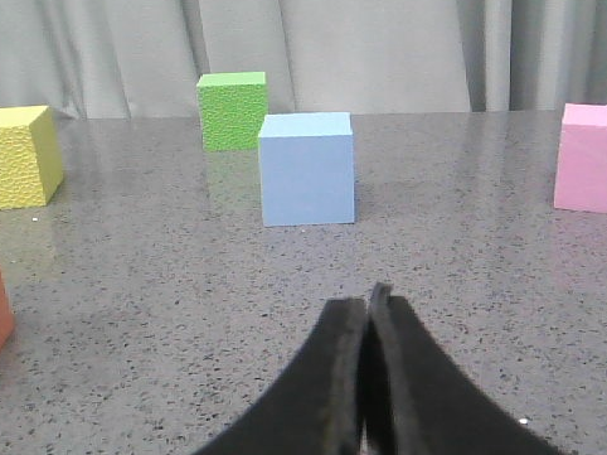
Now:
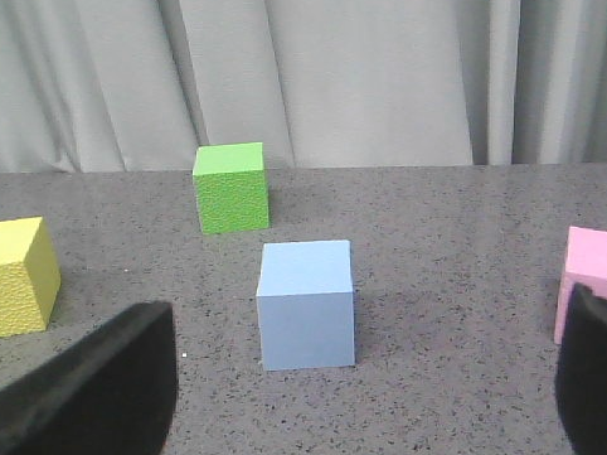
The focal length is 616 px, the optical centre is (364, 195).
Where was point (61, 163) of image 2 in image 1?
[67, 109]
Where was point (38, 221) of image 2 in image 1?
[44, 108]
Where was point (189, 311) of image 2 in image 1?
[190, 194]
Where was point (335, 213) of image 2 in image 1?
hidden
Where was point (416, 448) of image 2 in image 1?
[415, 268]
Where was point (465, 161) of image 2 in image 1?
[463, 109]
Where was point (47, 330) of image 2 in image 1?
[47, 206]
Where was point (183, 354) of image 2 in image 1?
[183, 218]
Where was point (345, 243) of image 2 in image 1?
[346, 114]
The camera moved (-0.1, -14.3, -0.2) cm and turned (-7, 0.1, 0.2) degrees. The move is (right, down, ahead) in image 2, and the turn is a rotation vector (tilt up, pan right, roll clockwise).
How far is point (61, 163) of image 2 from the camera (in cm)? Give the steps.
Match in image 1: (67, 109)
Lens distortion: small
Corrected for the turn = (67, 109) rotated by (7, -0.1, -0.2) degrees = (58, 32)
Disparity in y = 32 - 163 = -131 px
Pixels from centre = 32 - 195 = -163 px
Depth = (focal length × move down - pixels from centre × move ahead) / disparity = (616 × (-14.3) - (-163) × (-0.2)) / (-131) = (-8808.8 - 32.6) / (-131) = -8841.4 / (-131) = 67.5 cm
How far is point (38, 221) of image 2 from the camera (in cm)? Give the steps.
Match in image 1: (44, 108)
Lens distortion: small
Corrected for the turn = (44, 108) rotated by (7, -0.1, -0.2) degrees = (34, 31)
Disparity in y = 31 - 221 = -190 px
Pixels from centre = 31 - 195 = -164 px
Depth = (focal length × move down - pixels from centre × move ahead) / disparity = (616 × (-14.3) - (-164) × (-0.2)) / (-190) = (-8808.8 - 32.8) / (-190) = -8841.6 / (-190) = 46.5 cm
